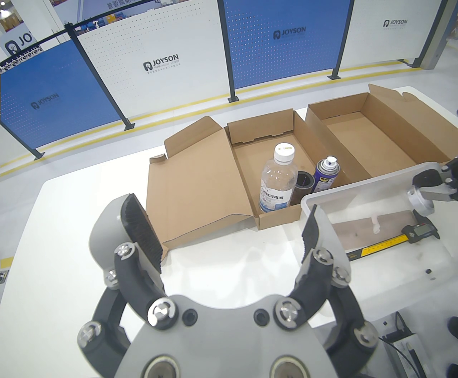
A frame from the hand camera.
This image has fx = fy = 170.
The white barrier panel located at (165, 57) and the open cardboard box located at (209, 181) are 217.5 centimetres apart.
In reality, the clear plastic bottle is 5.9 centimetres wide.
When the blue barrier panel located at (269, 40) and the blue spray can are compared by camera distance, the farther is the blue barrier panel.
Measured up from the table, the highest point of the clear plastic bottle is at 18.3 centimetres.
